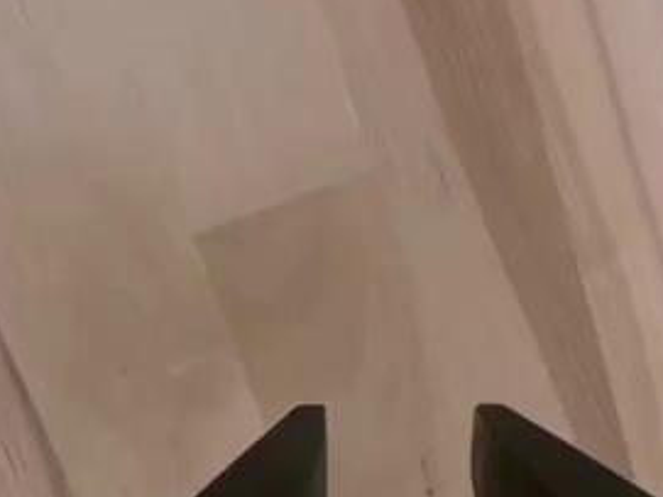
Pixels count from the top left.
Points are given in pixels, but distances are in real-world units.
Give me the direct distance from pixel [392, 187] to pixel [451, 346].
Around 4.4 cm.
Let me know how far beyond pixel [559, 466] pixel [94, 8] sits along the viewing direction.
Around 9.1 cm.
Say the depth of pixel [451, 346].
Around 20.3 cm.
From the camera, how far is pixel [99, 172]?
Around 17.6 cm.
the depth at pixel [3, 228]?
Around 17.1 cm.
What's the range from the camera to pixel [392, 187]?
Around 19.6 cm.
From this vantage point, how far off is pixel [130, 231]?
Around 17.8 cm.
